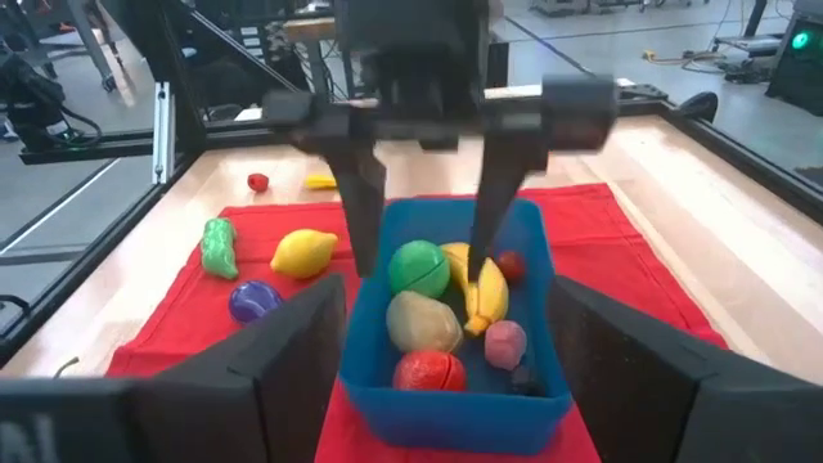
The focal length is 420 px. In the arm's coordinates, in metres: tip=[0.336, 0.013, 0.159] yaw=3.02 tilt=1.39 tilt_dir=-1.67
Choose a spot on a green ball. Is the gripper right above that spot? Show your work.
Green ball: at (418, 265)
Going straight down, the gripper lands: below the picture
Offset right in the picture ≈ -0.015 m
Offset up in the picture ≈ 0.171 m
Picture right, in the arm's axes = (cos(yaw), sin(yaw)) = (cos(3.02), sin(3.02)) = (-0.993, 0.121)
Picture up, in the arm's axes = (-sin(yaw), cos(yaw)) = (-0.121, -0.993)
Move = offset right · picture right + offset up · picture up = -0.015 · (-0.993, 0.121) + 0.171 · (-0.121, -0.993) = (-0.006, -0.172) m
New position = tip + move = (0.336, 0.013) + (-0.006, -0.172) = (0.330, -0.159) m
Distance to move = √((-0.006)² + (-0.172)²) = 0.172 m
Lined up (within 0.02 m)? 0.172 ≥ 0.02, so no
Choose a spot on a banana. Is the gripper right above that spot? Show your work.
Banana: at (486, 293)
Going straight down, the gripper lands: below the picture
Offset right in the picture ≈ 0.034 m
Offset up in the picture ≈ 0.153 m
Picture right, in the arm's axes = (cos(yaw), sin(yaw)) = (cos(3.02), sin(3.02)) = (-0.993, 0.121)
Picture up, in the arm's axes = (-sin(yaw), cos(yaw)) = (-0.121, -0.993)
Move = offset right · picture right + offset up · picture up = 0.034 · (-0.993, 0.121) + 0.153 · (-0.121, -0.993) = (-0.052, -0.148) m
New position = tip + move = (0.336, 0.013) + (-0.052, -0.148) = (0.284, -0.135) m
Distance to move = √((-0.052)² + (-0.148)²) = 0.157 m
Lined up (within 0.02 m)? 0.157 ≥ 0.02, so no
